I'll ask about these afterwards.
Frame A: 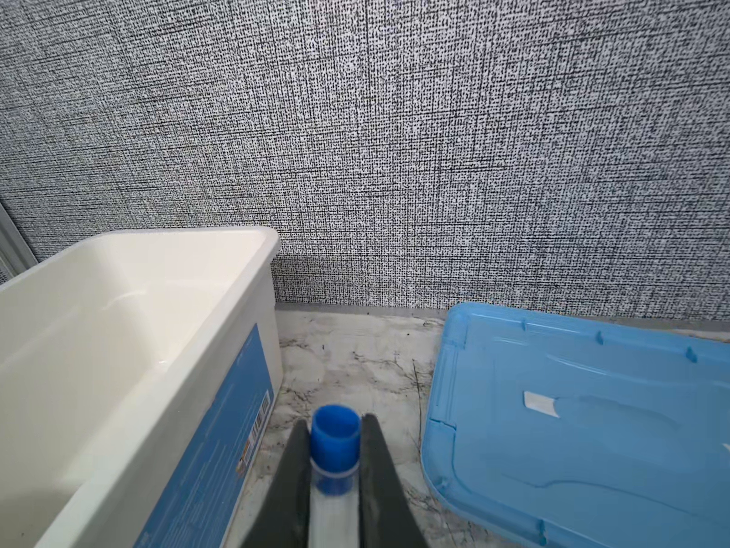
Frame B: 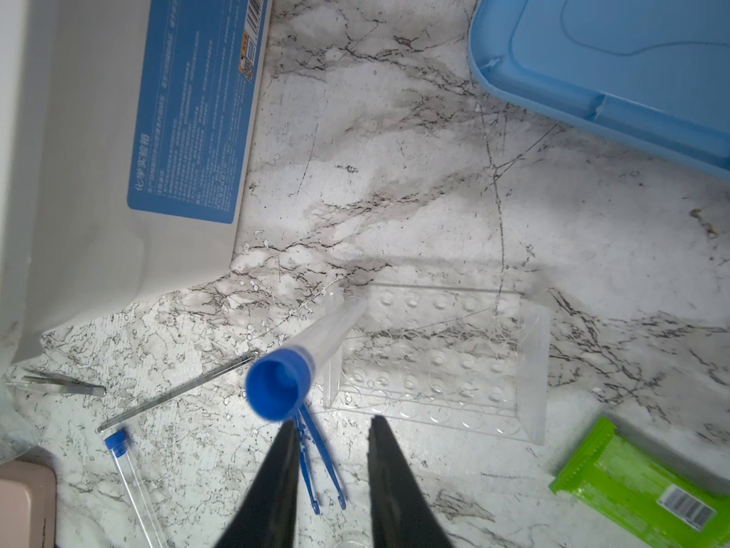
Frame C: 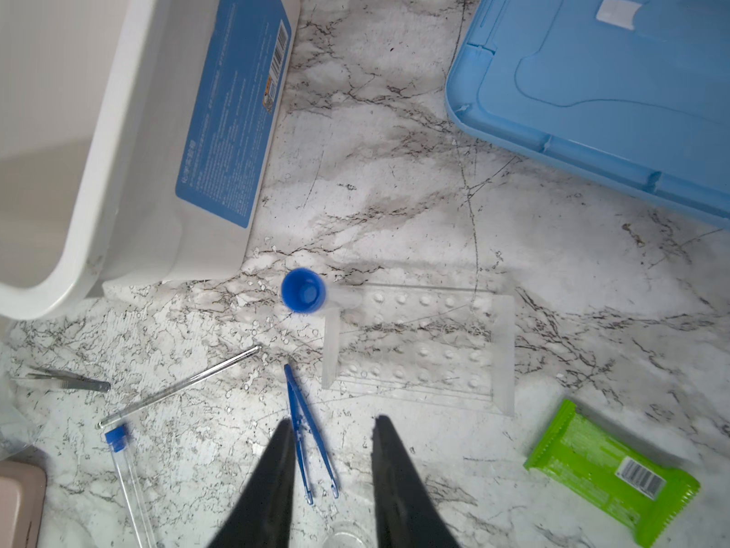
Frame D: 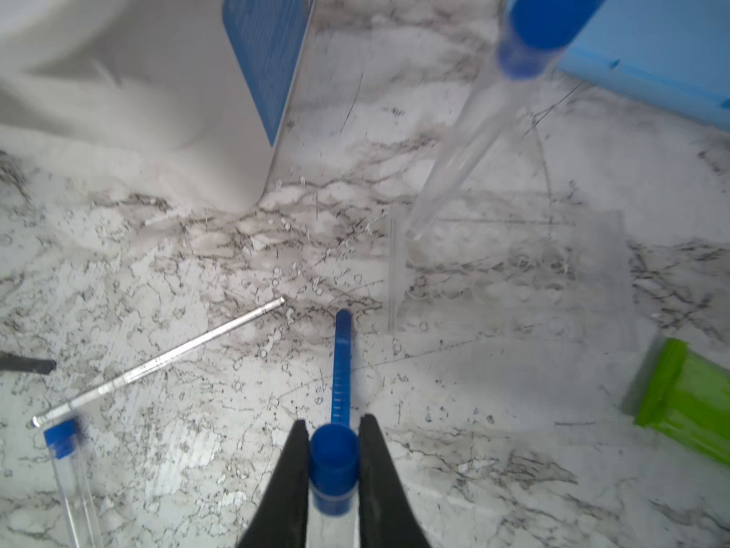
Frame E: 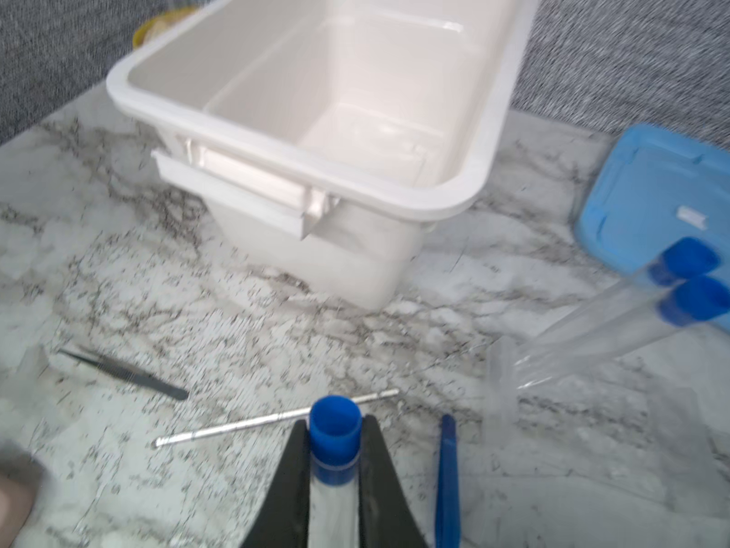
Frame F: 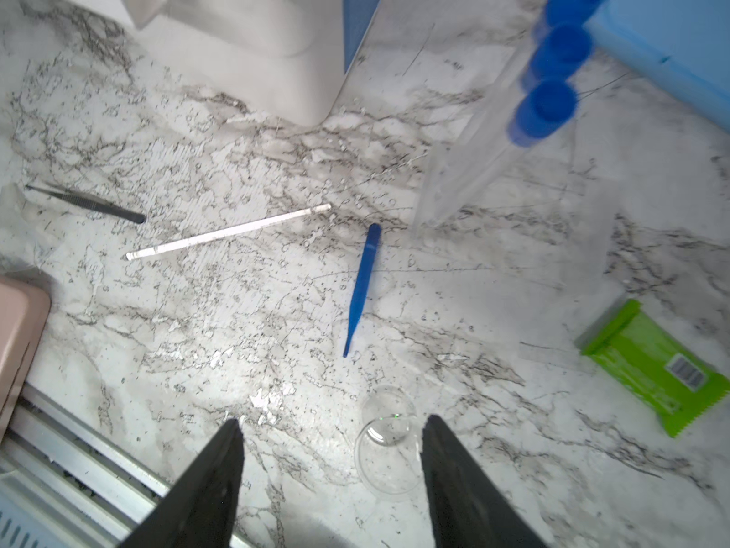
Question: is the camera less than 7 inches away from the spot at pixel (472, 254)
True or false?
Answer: false

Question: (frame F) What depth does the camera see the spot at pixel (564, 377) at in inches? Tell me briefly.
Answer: Looks like 10.4 inches.

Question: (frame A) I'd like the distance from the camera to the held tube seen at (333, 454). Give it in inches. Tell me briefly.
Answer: Around 3.3 inches.

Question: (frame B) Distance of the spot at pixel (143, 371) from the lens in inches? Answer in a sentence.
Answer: It's 10.7 inches away.

